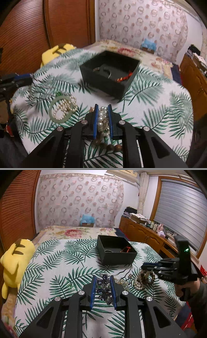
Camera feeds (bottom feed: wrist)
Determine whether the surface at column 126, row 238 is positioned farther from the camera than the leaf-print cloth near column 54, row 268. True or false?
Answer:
true
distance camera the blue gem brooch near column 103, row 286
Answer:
117 mm or so.
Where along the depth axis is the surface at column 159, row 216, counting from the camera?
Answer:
Estimated at 1395 mm.
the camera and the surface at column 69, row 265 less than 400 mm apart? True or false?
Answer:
true
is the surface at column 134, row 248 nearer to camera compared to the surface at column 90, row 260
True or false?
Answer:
false
